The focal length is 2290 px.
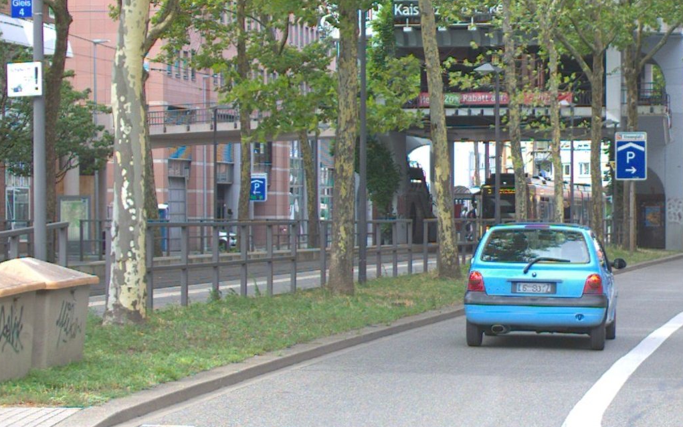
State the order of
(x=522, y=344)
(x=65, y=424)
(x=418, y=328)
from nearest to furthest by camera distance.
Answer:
(x=65, y=424), (x=522, y=344), (x=418, y=328)

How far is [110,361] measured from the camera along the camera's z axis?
19.5 meters

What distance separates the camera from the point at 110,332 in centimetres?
2220

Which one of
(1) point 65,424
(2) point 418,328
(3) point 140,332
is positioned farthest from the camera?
(2) point 418,328

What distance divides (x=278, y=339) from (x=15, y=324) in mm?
6226

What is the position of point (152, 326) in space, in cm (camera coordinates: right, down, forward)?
(-192, 114, 2345)

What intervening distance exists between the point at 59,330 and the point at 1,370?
139cm

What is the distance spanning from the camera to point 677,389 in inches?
781

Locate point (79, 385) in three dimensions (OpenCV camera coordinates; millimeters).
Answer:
(-2017, 1318, 17675)

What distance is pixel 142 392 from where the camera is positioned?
679 inches

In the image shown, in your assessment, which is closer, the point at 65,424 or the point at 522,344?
the point at 65,424

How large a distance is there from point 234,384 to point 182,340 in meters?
3.46

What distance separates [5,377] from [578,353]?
8.52 metres

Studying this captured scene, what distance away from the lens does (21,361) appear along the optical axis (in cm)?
1750

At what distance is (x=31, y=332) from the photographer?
1774 centimetres

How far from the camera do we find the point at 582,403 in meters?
18.1

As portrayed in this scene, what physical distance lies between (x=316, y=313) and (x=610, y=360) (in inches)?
229

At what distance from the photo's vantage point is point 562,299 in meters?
24.4

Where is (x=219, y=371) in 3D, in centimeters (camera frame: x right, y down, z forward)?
(-105, 135, 1981)

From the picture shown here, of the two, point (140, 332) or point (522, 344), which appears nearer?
point (140, 332)

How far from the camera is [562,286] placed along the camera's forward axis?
24.5 m

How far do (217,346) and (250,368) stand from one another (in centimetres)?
186
